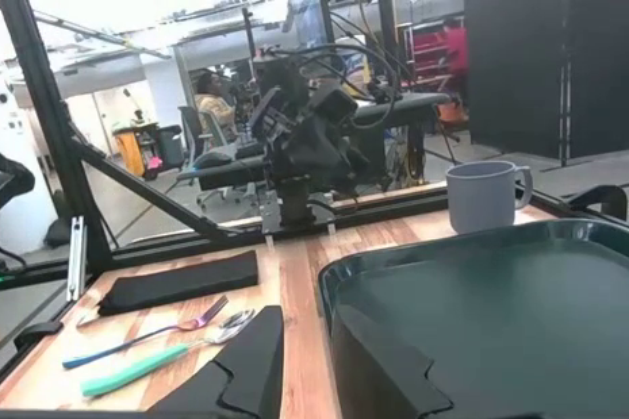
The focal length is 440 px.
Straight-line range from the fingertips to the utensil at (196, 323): 438 mm.
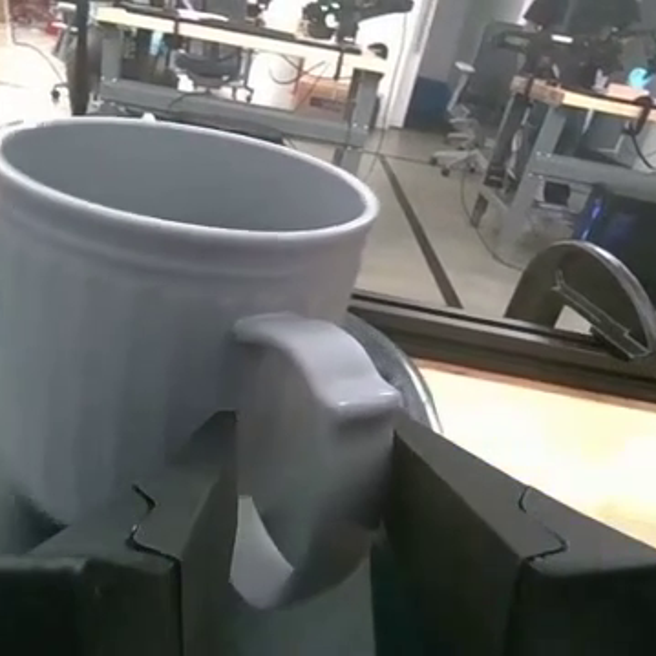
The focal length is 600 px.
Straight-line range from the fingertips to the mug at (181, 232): 42 mm.
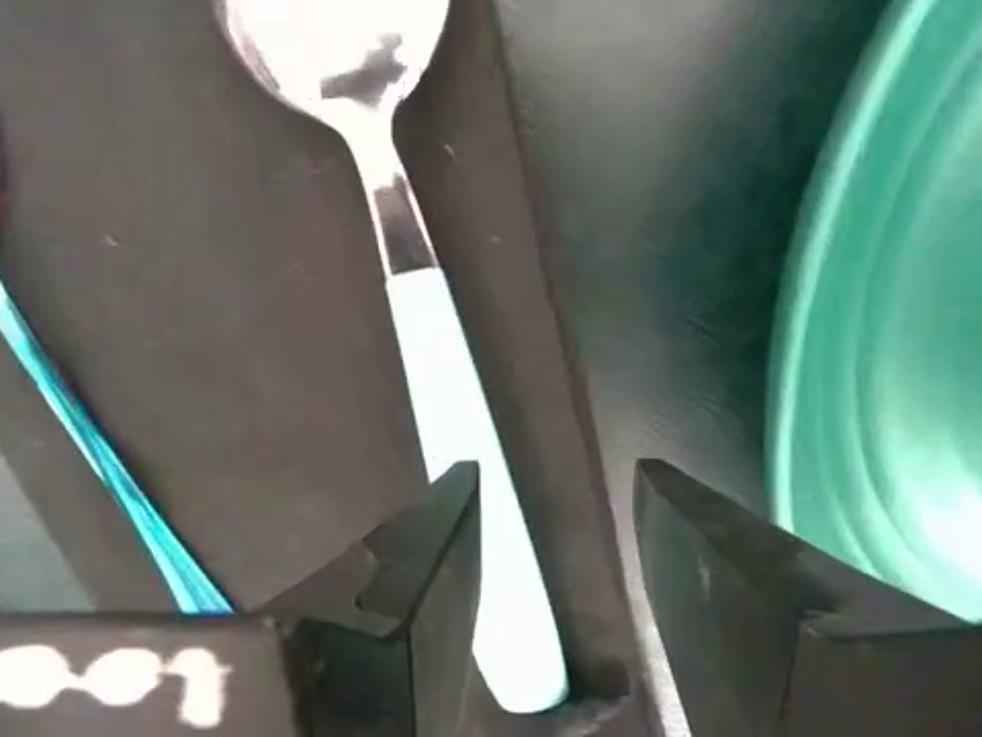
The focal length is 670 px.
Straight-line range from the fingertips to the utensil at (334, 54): 84 mm.
